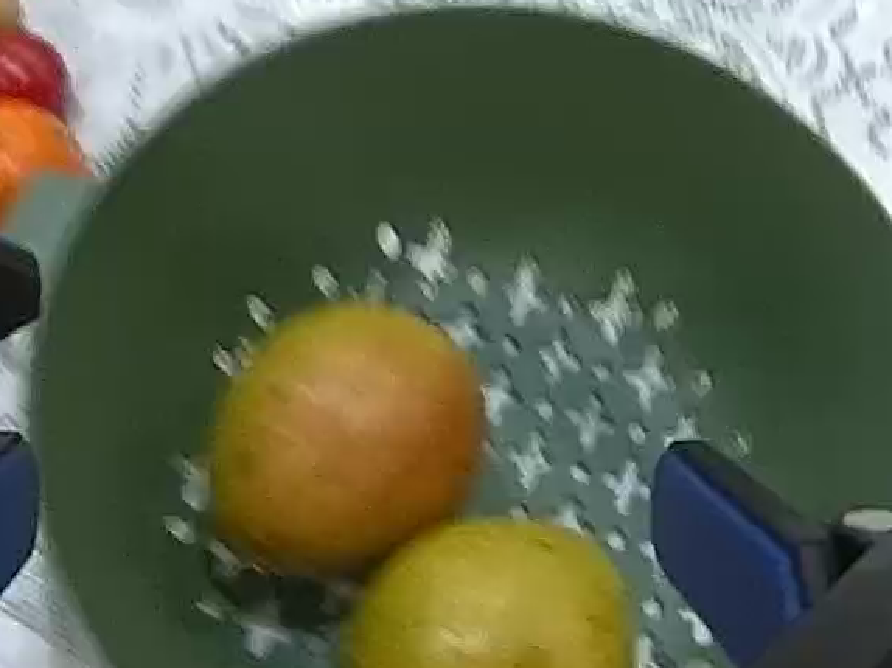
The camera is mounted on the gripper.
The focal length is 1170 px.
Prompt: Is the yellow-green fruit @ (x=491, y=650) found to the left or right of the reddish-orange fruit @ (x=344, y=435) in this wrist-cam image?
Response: Right.

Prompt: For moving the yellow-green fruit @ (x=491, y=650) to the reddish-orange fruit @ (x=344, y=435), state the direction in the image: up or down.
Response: Up.

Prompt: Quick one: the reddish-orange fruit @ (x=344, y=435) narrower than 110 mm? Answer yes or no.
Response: Yes.

